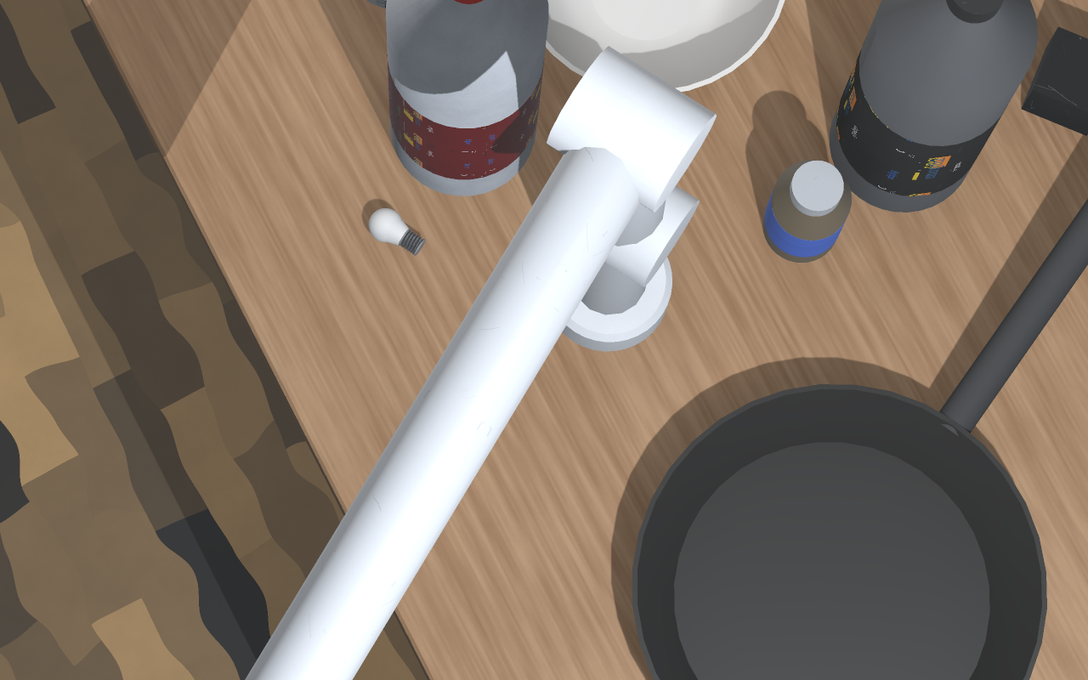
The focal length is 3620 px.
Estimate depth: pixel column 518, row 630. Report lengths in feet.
6.9 ft.
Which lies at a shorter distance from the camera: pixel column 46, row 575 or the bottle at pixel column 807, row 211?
The bottle at pixel column 807, row 211.
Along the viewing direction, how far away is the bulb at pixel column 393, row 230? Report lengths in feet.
7.0 ft.
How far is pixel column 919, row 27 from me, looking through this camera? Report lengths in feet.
6.3 ft.
